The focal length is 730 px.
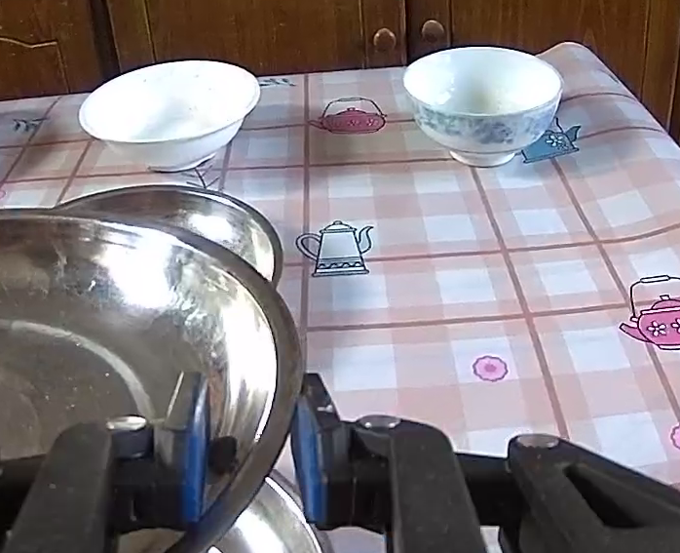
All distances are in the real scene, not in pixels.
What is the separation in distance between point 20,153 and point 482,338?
0.46 metres

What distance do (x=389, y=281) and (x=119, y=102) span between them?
30.6 centimetres

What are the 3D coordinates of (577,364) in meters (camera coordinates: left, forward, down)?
(-0.134, 0.393, 0.050)

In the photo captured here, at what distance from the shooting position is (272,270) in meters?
0.43

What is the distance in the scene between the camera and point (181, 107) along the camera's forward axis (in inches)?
24.95

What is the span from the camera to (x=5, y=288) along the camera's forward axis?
19.5cm

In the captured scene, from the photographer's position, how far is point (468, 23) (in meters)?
0.84

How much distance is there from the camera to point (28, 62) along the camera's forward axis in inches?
34.61

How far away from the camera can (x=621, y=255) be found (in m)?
0.47

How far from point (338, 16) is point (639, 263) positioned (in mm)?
529

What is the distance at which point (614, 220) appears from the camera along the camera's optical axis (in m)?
0.49

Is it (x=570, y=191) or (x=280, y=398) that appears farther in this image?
(x=570, y=191)

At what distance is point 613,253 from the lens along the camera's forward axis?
1.538 feet

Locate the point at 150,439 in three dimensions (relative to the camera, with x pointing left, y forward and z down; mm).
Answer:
(26, 98, 23)

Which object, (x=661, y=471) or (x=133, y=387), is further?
(x=661, y=471)

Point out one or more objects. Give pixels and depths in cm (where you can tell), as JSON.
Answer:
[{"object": "table", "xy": [532, 314], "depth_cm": 42.8}, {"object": "white bowl", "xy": [171, 112], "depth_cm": 63.3}, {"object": "blue-patterned bowl", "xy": [483, 102]}]

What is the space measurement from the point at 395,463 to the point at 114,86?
23.45 inches

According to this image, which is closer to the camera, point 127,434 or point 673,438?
point 127,434
